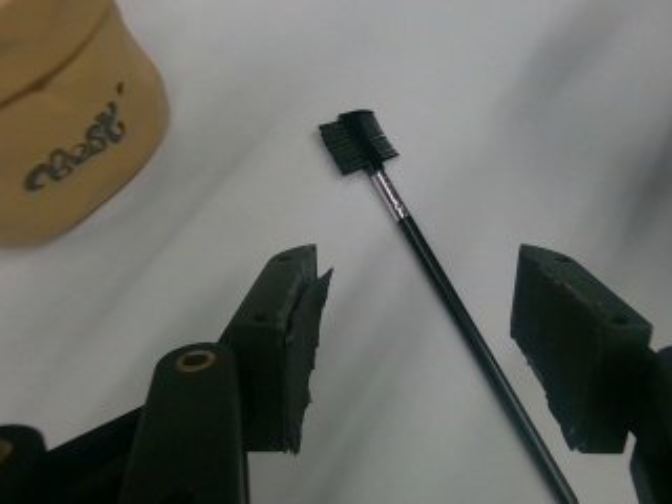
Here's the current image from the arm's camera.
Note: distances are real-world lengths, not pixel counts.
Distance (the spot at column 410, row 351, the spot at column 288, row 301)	8.9 centimetres
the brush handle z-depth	16.9 centimetres
